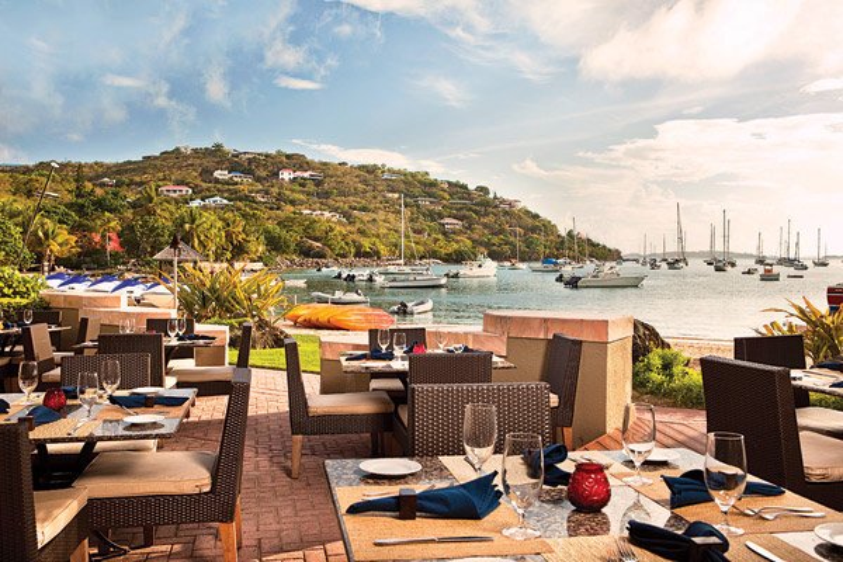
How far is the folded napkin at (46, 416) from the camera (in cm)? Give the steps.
Edge pixels: (26, 413), (60, 418)
Real span ≈ 16.1 cm
Apparent span = √((60 − 26)² + (418 − 413)²) = 34 px
Focal length ≈ 690 px
Depth = focal length × real span / apparent span = 690 × 16.1 / 34 = 326.7 cm
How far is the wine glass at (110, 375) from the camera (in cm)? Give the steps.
Edge pixels: (111, 358), (109, 396)
Real span ≈ 19.2 cm
Apparent span = √((111 − 109)² + (396 − 358)²) = 38 px
Depth = focal length × real span / apparent span = 690 × 19.2 / 38 = 348.6 cm
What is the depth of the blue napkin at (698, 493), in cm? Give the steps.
Edge pixels: (670, 504), (784, 490)
Real span ≈ 32.5 cm
Apparent span = √((784 − 670)² + (504 − 490)²) = 115 px
Depth = focal length × real span / apparent span = 690 × 32.5 / 115 = 195.0 cm
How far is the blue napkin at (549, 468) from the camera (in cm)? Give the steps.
Edge pixels: (522, 453), (568, 453)
Real span ≈ 14.0 cm
Apparent span = 568 − 522 = 46 px
Depth = focal length × real span / apparent span = 690 × 14.0 / 46 = 210.0 cm
